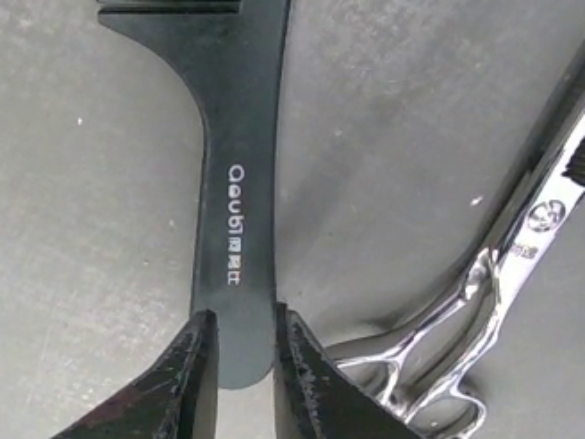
Question: Camera-to-surface at x=107, y=111 range? Use a full sentence.
Answer: The camera sees the surface at x=107, y=111 at a depth of 13.0 cm.

Question: Seen from the camera, which is farther off, the surface at x=578, y=397 or the surface at x=156, y=104? Use a full sentence.
Answer: When the surface at x=578, y=397 and the surface at x=156, y=104 are compared by camera distance, the farther is the surface at x=578, y=397.

Question: Find the real distance, not the image one, between the surface at x=573, y=141 and the surface at x=88, y=263. Use a full sentence.
Answer: The distance from the surface at x=573, y=141 to the surface at x=88, y=263 is 10.2 cm.

Question: From this vantage point, how far off is the surface at x=530, y=36? Use a full sentence.
Answer: Looking through the camera, the surface at x=530, y=36 is about 13.0 cm away.

Question: Give the depth of the surface at x=205, y=138 relative to the camera. Use a full sentence.
Answer: The range from the camera to the surface at x=205, y=138 is 13.3 cm.

Question: Please tell me the depth of the surface at x=88, y=263 as seen from the camera. Tell me briefly.
Answer: The depth of the surface at x=88, y=263 is 14.9 cm.

